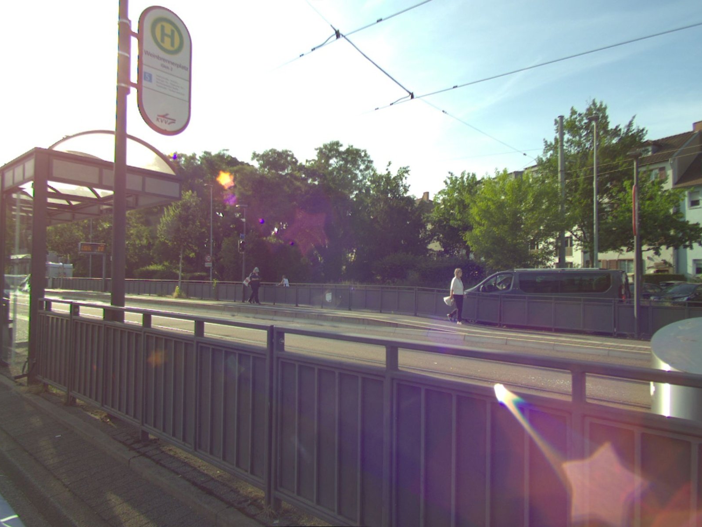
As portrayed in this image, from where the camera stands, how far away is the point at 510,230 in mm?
24274

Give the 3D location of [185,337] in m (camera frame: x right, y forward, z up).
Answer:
(-4.11, 10.62, -1.79)

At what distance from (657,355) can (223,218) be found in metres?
48.0

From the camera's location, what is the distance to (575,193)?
37.5 metres

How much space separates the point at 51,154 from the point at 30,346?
3.72 metres

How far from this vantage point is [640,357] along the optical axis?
348 inches

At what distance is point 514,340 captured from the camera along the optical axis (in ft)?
33.7

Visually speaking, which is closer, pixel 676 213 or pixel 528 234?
pixel 676 213

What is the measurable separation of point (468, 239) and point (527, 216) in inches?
138

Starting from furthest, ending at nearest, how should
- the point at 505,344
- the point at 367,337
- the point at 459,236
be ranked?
the point at 459,236 → the point at 367,337 → the point at 505,344

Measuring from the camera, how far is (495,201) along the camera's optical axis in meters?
26.2

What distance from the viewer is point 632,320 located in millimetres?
11467

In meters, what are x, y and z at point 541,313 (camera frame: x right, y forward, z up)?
(5.33, 12.73, -1.37)

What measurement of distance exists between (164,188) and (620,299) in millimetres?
11215

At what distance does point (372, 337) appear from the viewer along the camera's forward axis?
11547mm

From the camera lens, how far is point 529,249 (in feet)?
77.5

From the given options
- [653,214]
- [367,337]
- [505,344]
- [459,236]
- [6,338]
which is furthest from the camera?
[459,236]

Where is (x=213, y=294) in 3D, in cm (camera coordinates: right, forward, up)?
(-712, 2207, -157)

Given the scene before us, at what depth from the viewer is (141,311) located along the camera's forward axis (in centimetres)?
1878

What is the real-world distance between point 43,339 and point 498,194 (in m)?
24.8

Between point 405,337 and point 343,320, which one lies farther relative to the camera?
point 343,320

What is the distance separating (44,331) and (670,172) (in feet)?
169

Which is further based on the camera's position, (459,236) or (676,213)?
(459,236)
